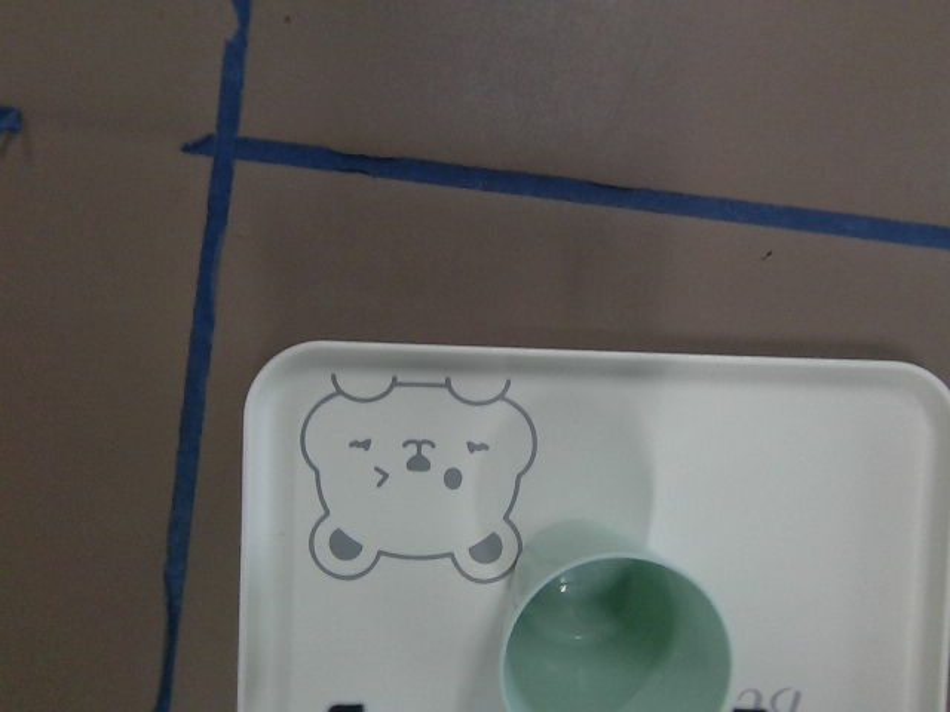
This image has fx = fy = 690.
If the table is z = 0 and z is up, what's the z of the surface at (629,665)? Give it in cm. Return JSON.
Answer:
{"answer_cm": 2.8}
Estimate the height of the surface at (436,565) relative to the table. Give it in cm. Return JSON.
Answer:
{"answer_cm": 0.0}
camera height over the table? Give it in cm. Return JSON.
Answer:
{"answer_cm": 30.0}
